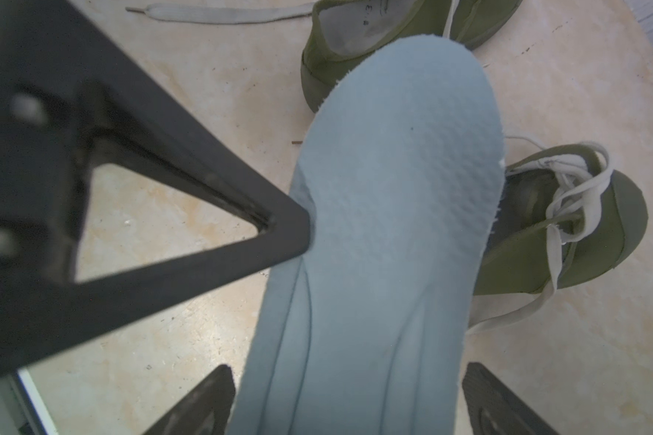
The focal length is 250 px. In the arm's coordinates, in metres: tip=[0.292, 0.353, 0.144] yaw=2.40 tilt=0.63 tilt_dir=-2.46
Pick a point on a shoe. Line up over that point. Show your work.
Shoe: at (570, 226)
Spot straight below the gripper: (336, 308)
Gap right in the image ≈ 0.159 m
Gap up in the image ≈ 0.063 m
Image right, in the arm's axes = (cos(yaw), sin(yaw)) = (cos(2.40), sin(2.40)) = (-0.737, 0.675)
Image up, in the arm's axes = (-sin(yaw), cos(yaw)) = (-0.675, -0.737)
Move = gap right × image right + gap up × image up = 0.159 × (-0.737, 0.675) + 0.063 × (-0.675, -0.737) = (-0.160, 0.061) m
Goal = tip + move = (0.292, 0.353) + (-0.160, 0.061) = (0.132, 0.414) m
Length of the move = √((-0.160)² + 0.061²) = 0.171 m
Lined up already (within 0.02 m)? 0.171 ≥ 0.02, so no
